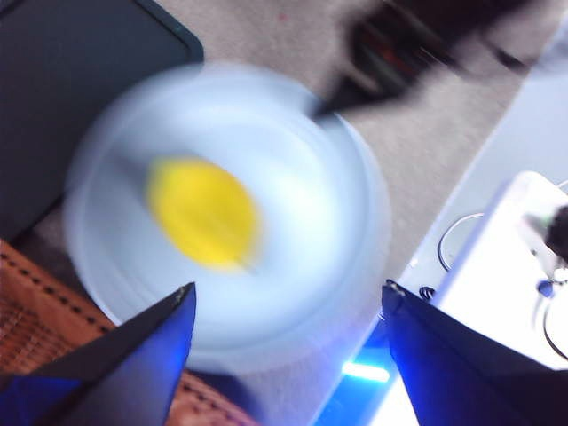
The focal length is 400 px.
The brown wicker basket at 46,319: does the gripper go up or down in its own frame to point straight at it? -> Down.
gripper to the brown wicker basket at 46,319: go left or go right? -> left
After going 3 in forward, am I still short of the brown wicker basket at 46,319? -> Yes.
